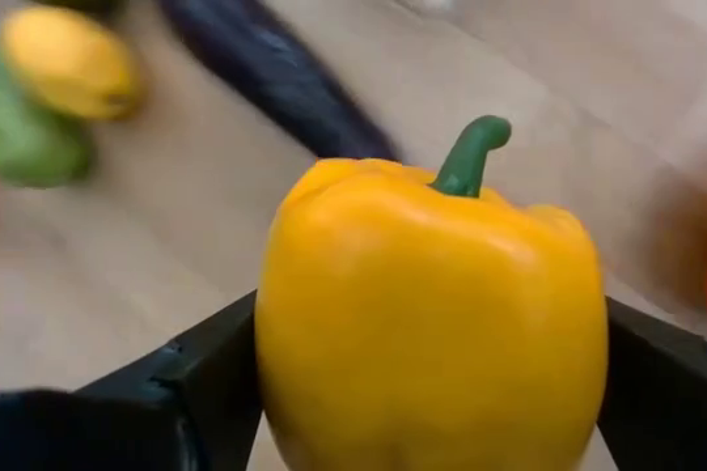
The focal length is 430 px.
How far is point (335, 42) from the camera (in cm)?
20.8
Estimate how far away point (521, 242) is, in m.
0.065
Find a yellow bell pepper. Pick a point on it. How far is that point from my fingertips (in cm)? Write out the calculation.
Where the fingertips would meet: at (420, 310), depth ≈ 10.9 cm
Yellow bell pepper: at (431, 334), depth ≈ 6.6 cm
Ahead = object depth - fingertip depth = 6.6 - 10.9 = -4.3 cm
Right of the fingertips ≈ -0.3 cm
Down from the fingertips ≈ -0.4 cm
Total distance = √(ahead² + right² + down²) = √((-4.3)² + (-0.3)² + (-0.4)²) = 4.3 cm
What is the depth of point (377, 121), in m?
0.206
